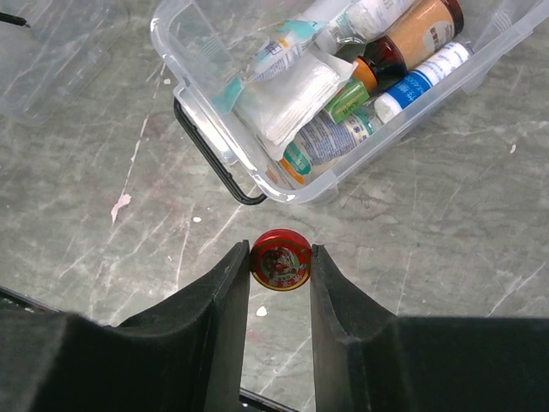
In this image, is point 395,95 over 5.1 inches away from the camera? True or false?

True.

What is the true 3D distance from point 500,87 to point 395,95? In inches, please. Roughly is fine.

Roughly 4 inches.

Distance between point 42,22 and point 525,166 please
In inches, please. Roughly is fine.

Roughly 20 inches.

What's the range from the camera to point 210,358? In inches, please. Roughly is fine.

Roughly 3 inches.

Estimate the camera's range to point 42,22. In inches, please. Roughly is fine.

Roughly 16 inches.

